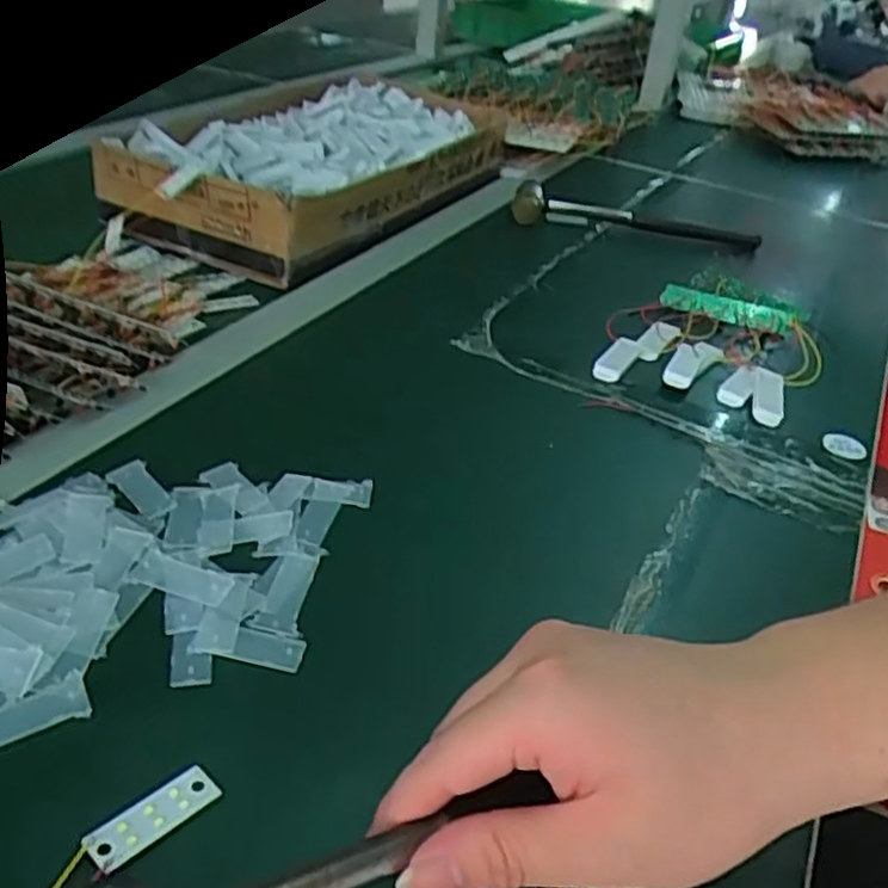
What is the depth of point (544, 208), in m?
0.808
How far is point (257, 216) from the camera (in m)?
0.757
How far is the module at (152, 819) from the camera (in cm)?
28.8
